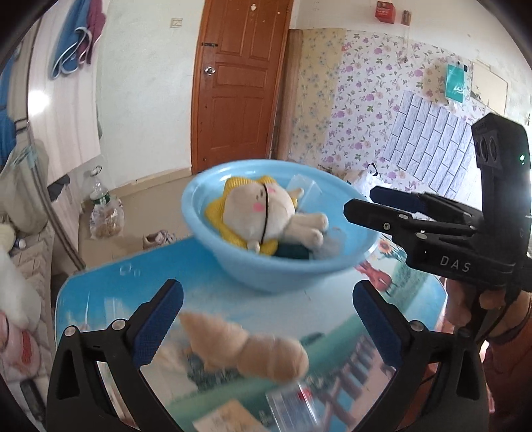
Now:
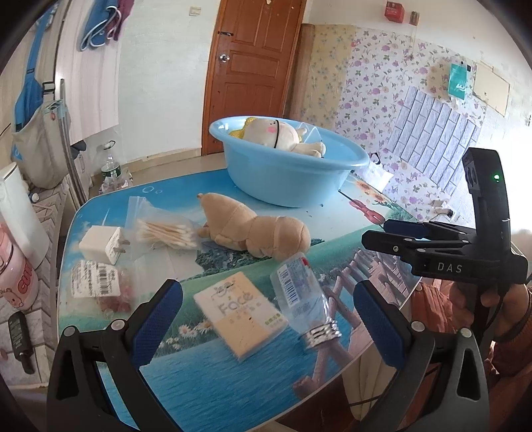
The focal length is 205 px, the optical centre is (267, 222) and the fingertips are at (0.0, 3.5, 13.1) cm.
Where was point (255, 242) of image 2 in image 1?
[247, 369]
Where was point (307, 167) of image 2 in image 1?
[304, 272]
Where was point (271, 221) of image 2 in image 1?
[265, 349]
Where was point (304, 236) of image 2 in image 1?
[300, 367]
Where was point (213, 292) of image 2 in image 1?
[211, 423]
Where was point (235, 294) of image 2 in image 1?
[232, 425]
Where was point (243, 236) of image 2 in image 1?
[234, 364]
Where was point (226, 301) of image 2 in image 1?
[225, 431]
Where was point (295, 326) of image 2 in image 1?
out of view
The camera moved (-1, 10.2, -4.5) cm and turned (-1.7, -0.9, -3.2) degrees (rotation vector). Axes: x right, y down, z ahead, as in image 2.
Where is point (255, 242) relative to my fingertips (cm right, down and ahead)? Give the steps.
In image 1: (247, 369)
Lens distortion: too large to triangulate
Depth by eye: about 19.1 cm
Right of the camera = (x - centre x) * depth / focal length = (255 - 267) * 19.1 / 205 = -1.1 cm
Down from the camera = (y - centre y) * depth / focal length = (242 - 222) * 19.1 / 205 = 1.9 cm
Offset = (right, down, depth) - fingertips = (-1.1, 1.9, 19.1) - (0.0, 3.5, 13.1) = (-1.1, -1.6, 6.0) cm
Would the fingertips close on that exact spot? no
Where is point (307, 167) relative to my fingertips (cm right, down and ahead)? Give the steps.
In image 1: (304, 272)
Lens distortion: small
With the camera's turn undone = (304, 272) rotated by (1.7, 0.9, 3.2) degrees = (304, 268)
Disparity in y = 268 - 167 = 101 px
Pixels from centre = 268 - 222 = 46 px
Depth = (focal length * move down - pixels from centre * move ahead) / disparity = (205 * 10.2 - 46 * (-4.5)) / 101 = (2091 - (-207)) / 101 = 2298 / 101 = 22.8 cm
Right of the camera: about 4.6 cm
Down from the camera: about -6.4 cm
Offset = (right, down, depth) - fingertips = (4.6, -6.4, 22.8) - (0.0, 3.5, 13.1) = (4.6, -9.9, 9.7) cm
Would the fingertips close on that exact spot? no
